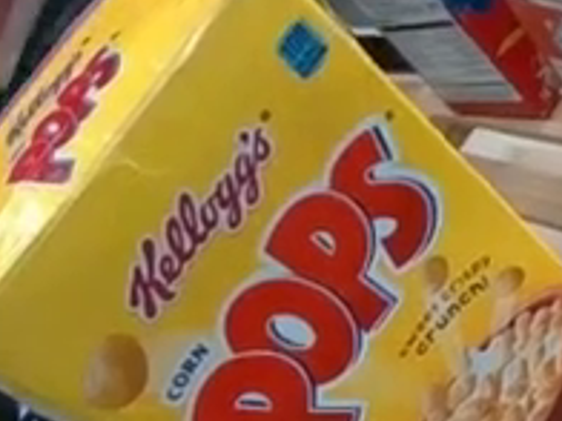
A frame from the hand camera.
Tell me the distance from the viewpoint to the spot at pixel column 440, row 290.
The camera is 0.164m from the spot at pixel column 440, row 290.
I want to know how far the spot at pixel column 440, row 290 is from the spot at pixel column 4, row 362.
approx 0.071m
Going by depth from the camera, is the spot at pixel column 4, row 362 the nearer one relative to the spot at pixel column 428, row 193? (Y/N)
Y
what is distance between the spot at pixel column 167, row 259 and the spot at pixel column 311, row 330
Roughly 0.028m in a straight line.
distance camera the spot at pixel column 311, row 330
It's 0.154m away.
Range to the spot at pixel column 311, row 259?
Estimated at 0.151m.
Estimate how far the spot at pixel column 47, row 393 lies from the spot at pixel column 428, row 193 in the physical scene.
Close to 0.066m.
